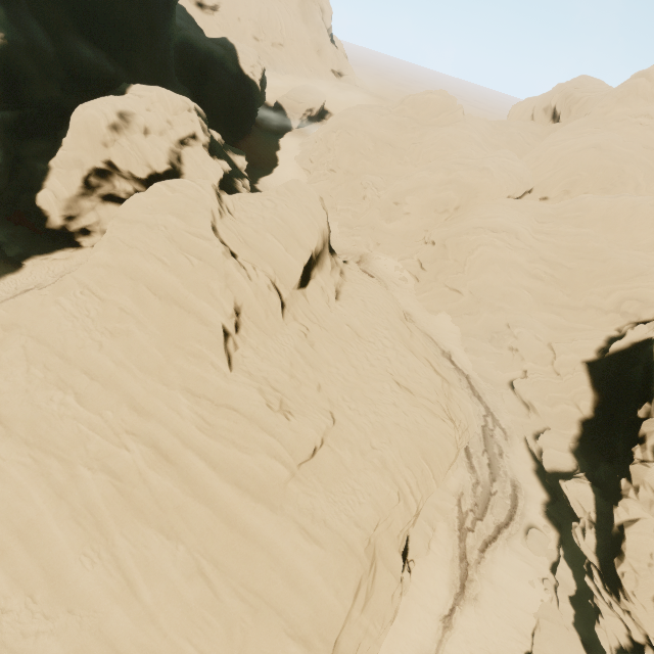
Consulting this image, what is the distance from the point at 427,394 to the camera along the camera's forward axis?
18.6m

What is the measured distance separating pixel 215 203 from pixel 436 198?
88.1ft

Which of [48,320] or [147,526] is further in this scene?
[48,320]

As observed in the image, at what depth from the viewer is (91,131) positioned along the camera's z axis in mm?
24750

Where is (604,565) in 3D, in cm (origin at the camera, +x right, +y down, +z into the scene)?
(1369, 1178, 1614)

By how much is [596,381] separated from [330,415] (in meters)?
20.5

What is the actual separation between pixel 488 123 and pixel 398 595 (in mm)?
53298

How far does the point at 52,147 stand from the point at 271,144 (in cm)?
3547

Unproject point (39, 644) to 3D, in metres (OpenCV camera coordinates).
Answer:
(-8.71, 9.61, 9.91)

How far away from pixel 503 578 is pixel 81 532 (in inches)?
909

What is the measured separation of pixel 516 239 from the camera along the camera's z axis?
3019cm

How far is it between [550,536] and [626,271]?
21.4m

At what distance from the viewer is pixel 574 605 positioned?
18953 mm

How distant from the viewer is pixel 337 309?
20.7 meters

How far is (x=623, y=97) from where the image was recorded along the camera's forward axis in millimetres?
35938

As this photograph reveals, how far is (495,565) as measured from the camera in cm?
2070

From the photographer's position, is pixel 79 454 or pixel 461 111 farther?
pixel 461 111

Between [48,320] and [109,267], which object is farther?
[109,267]

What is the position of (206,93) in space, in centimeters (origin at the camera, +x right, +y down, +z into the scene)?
(-1790, -3481, 4875)

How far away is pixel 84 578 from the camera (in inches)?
424

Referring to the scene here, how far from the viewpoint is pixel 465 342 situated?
30969 mm

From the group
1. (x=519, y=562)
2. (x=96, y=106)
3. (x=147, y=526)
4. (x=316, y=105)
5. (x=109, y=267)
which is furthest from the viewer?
(x=316, y=105)

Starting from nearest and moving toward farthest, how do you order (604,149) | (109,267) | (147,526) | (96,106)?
(147,526) < (109,267) < (96,106) < (604,149)
